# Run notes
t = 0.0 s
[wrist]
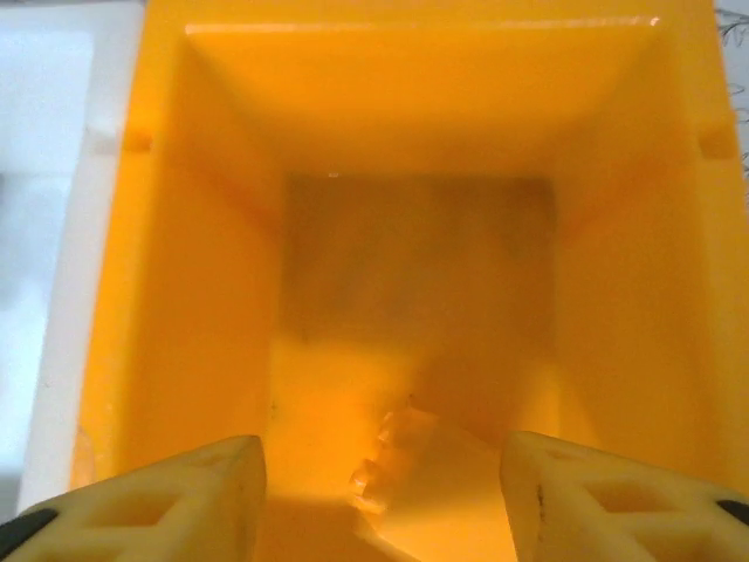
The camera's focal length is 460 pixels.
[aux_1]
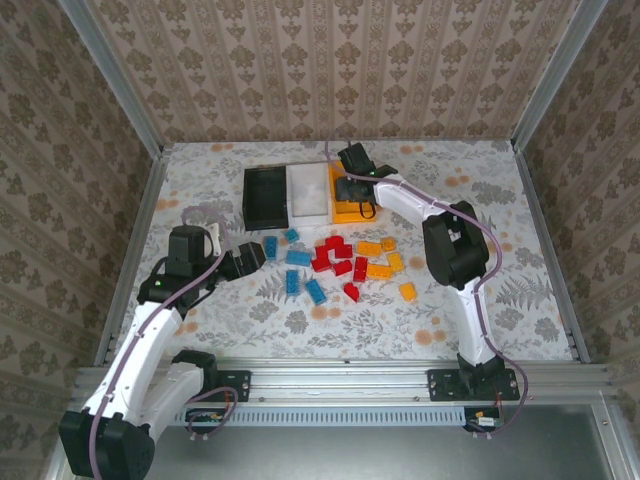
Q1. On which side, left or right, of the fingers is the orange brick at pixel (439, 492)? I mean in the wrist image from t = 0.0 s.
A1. right

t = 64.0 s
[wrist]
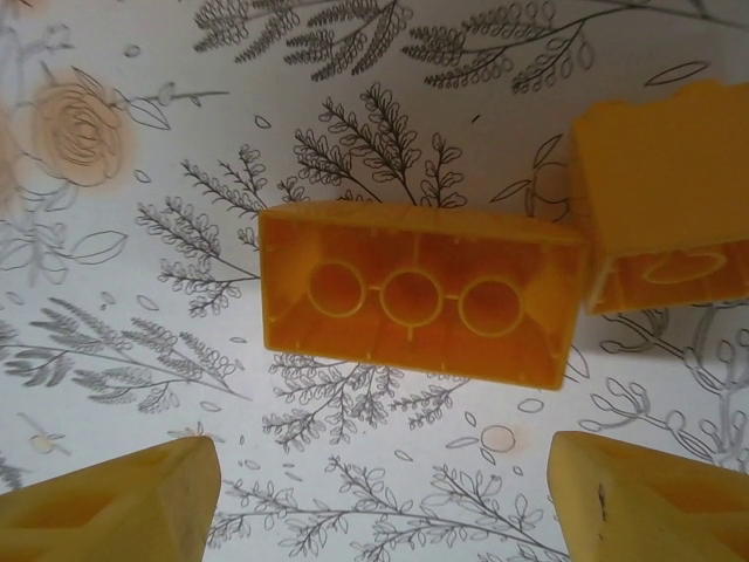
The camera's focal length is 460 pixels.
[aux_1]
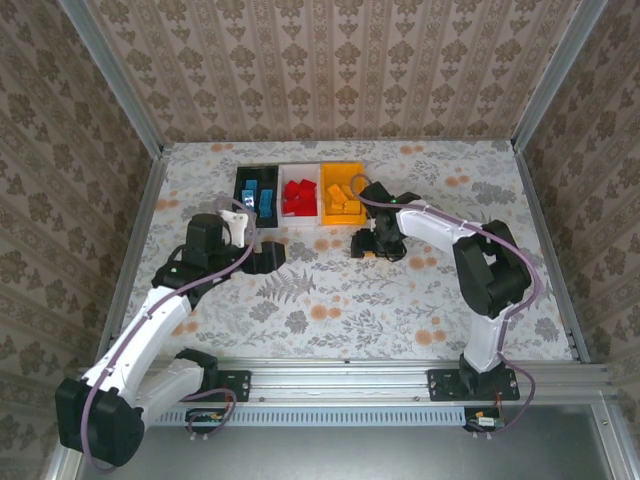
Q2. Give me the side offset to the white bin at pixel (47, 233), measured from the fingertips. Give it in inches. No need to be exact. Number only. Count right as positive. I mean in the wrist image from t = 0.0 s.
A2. -5

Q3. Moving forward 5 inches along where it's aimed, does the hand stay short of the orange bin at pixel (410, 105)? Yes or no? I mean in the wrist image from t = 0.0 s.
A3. no

